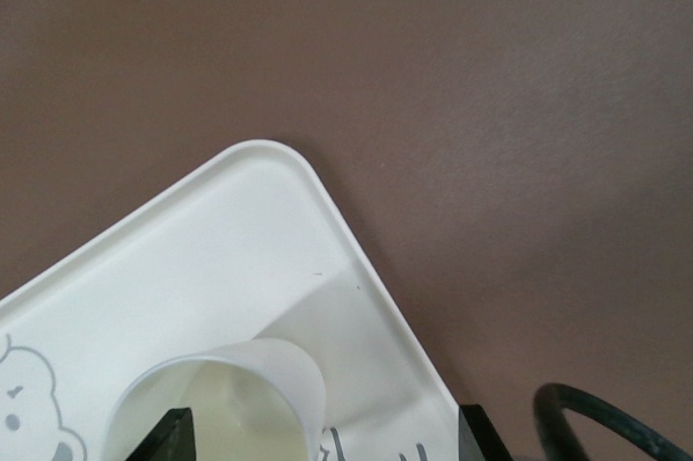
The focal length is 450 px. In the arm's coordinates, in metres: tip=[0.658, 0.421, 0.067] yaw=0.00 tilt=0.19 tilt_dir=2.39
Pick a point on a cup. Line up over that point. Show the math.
Cup: at (253, 393)
Where the gripper would land: (350, 367)
Error right in the image ≈ -0.050 m
Error up in the image ≈ -0.013 m
Image right, in the arm's axes = (cos(yaw), sin(yaw)) = (cos(0.00), sin(0.00)) = (1.000, 0.000)
Image up, in the arm's axes = (-sin(yaw), cos(yaw)) = (0.000, 1.000)
Move = error right * image right + error up * image up = -0.050 * (1.000, 0.000) + (-0.013) * (0.000, 1.000) = (-0.050, -0.013) m
Goal = tip + move = (0.658, 0.421) + (-0.050, -0.013) = (0.608, 0.408) m
Distance to move = sqrt((-0.050)^2 + (-0.013)^2) = 0.052 m
Lined up already (within 0.02 m)? 0.052 >= 0.02, so no
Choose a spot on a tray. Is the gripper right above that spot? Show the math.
Tray: at (242, 253)
Where the gripper would land: (350, 367)
Error right in the image ≈ -0.056 m
Error up in the image ≈ 0.059 m
Image right, in the arm's axes = (cos(yaw), sin(yaw)) = (cos(0.00), sin(0.00)) = (1.000, 0.000)
Image up, in the arm's axes = (-sin(yaw), cos(yaw)) = (0.000, 1.000)
Move = error right * image right + error up * image up = -0.056 * (1.000, 0.000) + 0.059 * (0.000, 1.000) = (-0.056, 0.059) m
Goal = tip + move = (0.658, 0.421) + (-0.056, 0.059) = (0.602, 0.480) m
Distance to move = sqrt((-0.056)^2 + 0.059^2) = 0.081 m
Lined up (within 0.02 m)? 0.081 >= 0.02, so no
